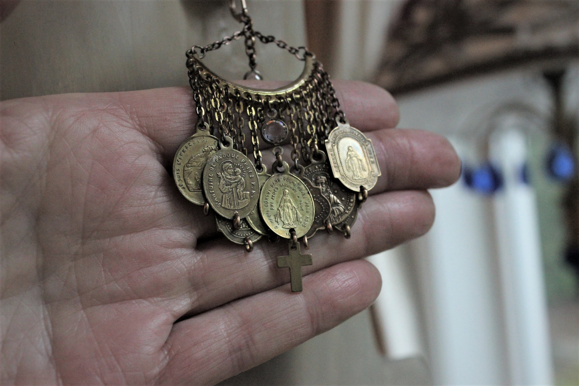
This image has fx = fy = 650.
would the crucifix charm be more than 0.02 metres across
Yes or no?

No

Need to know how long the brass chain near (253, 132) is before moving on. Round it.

Taking its longest dimension, the brass chain near (253, 132) measures about 0.02 metres.

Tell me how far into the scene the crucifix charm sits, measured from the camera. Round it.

The crucifix charm lies at roughly 0.18 metres from the camera.

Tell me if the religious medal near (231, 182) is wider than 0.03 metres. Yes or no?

No

